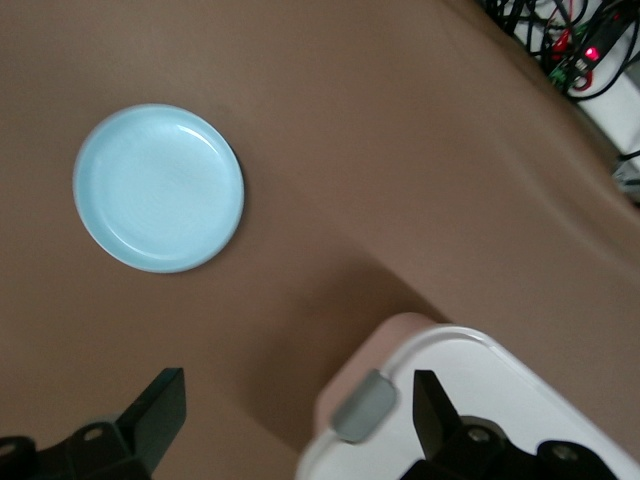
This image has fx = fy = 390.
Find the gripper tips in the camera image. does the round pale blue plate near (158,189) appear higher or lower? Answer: The round pale blue plate near (158,189) is higher in the camera image.
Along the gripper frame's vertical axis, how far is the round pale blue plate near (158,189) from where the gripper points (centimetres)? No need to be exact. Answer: Move the gripper 10 cm up.
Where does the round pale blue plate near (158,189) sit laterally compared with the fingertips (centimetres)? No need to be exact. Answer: 18 cm to the left, roughly.
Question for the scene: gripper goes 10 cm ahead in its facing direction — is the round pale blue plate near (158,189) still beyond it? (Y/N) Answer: Y
